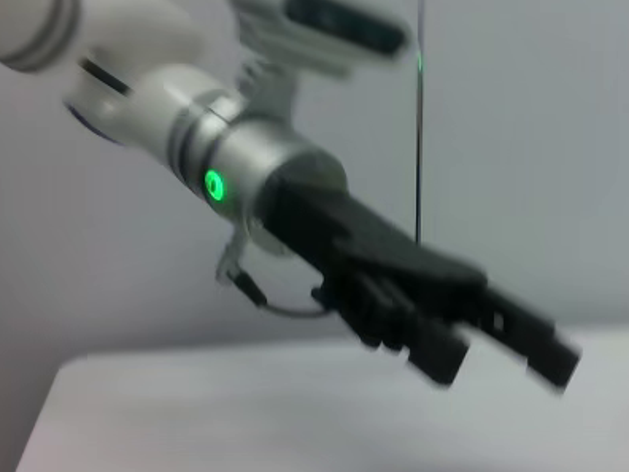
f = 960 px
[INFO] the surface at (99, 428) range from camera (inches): 25.8
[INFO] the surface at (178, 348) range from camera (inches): 34.0
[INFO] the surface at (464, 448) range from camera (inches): 24.3
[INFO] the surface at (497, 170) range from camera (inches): 33.0
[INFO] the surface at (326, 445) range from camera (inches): 24.6
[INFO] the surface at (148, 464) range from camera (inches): 23.9
